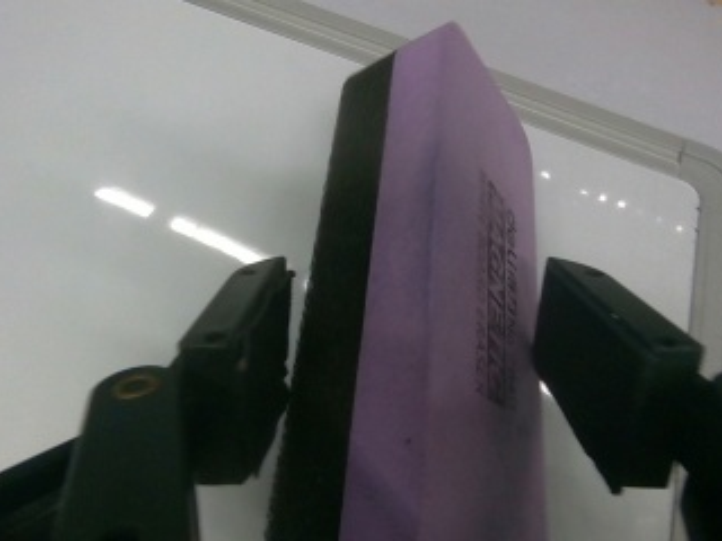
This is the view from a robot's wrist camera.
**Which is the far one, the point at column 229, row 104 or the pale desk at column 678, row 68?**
pale desk at column 678, row 68

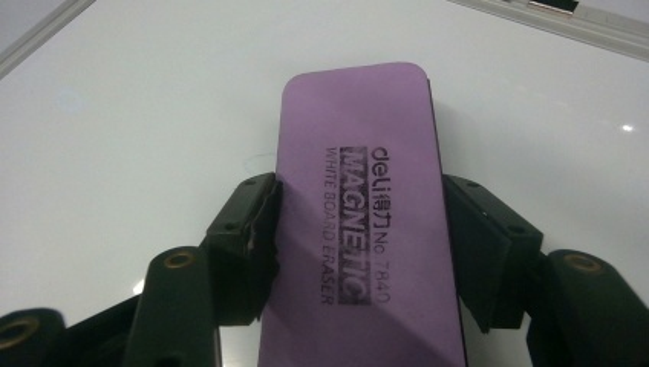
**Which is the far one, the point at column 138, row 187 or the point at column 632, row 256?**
point at column 138, row 187

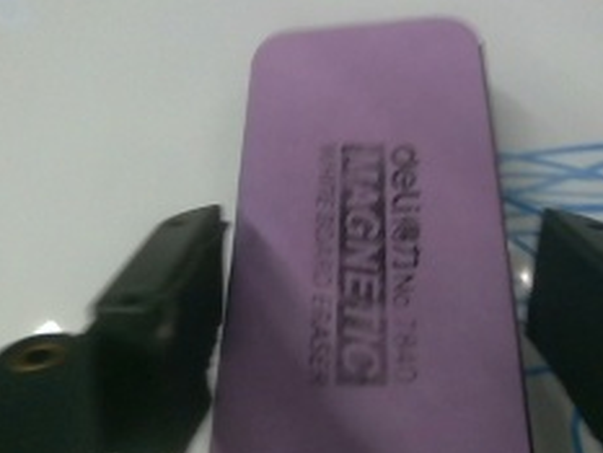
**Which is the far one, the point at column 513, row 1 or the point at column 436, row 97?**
point at column 513, row 1

